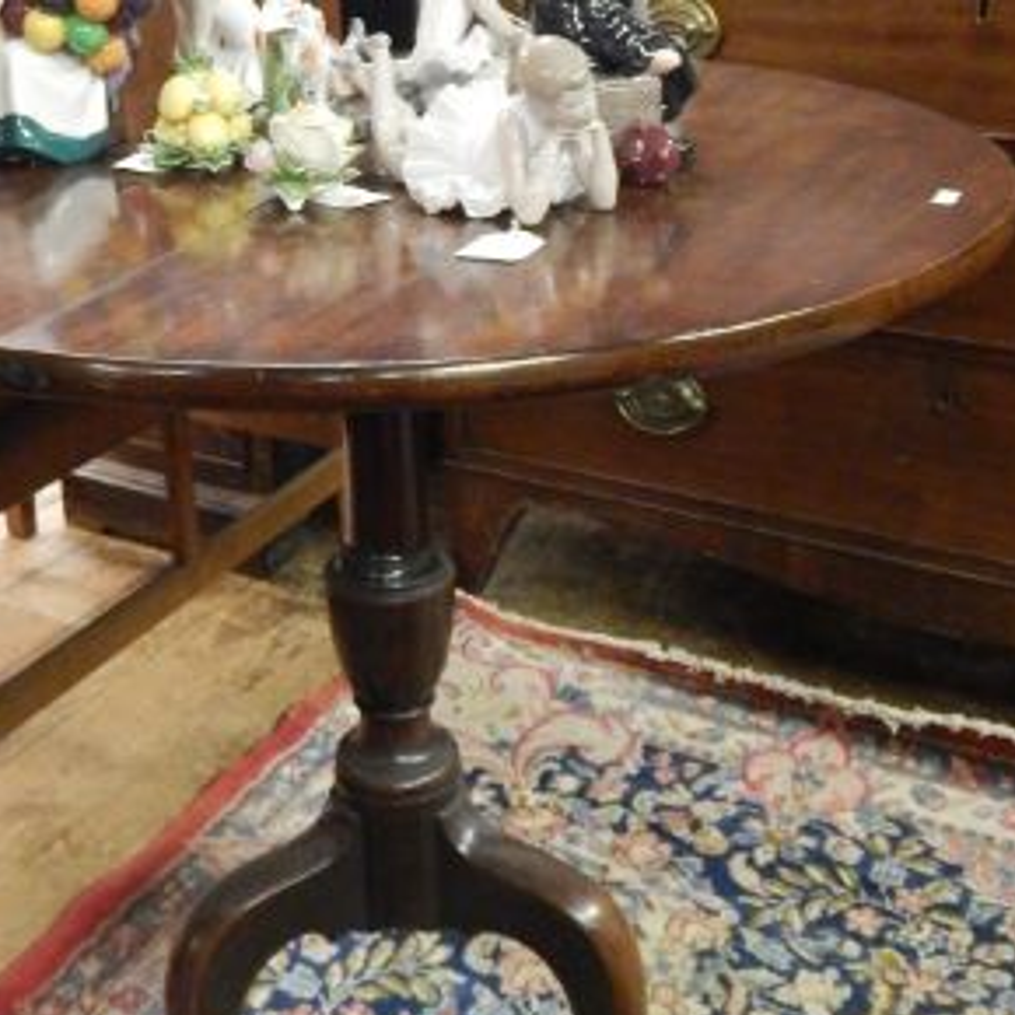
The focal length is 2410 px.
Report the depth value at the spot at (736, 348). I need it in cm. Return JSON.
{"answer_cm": 134.3}
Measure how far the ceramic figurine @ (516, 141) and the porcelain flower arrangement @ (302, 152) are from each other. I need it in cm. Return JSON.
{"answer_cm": 14.9}
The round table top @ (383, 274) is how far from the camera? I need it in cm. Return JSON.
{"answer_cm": 143.7}
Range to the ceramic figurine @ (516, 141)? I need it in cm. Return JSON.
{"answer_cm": 149.5}
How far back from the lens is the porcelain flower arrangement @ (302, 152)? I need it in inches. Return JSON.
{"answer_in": 61.4}
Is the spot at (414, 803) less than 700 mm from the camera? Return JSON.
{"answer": false}
